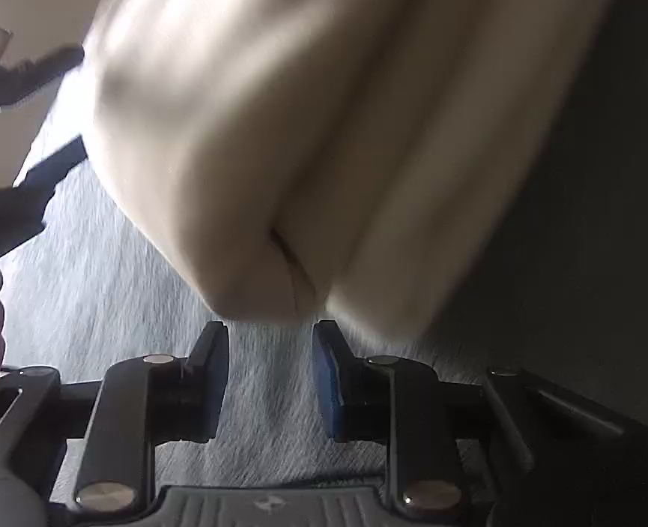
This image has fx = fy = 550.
<question>Let me know the depth of the point at (616,20).</question>
<answer>about 202 millimeters</answer>
<question>Is the point at (79,230) nearer the camera than the point at (145,271), or is it the reverse?</question>
<answer>the point at (145,271)</answer>
<question>Distance from the point at (361,387) to the point at (511,228)?</question>
<answer>about 131 millimeters</answer>
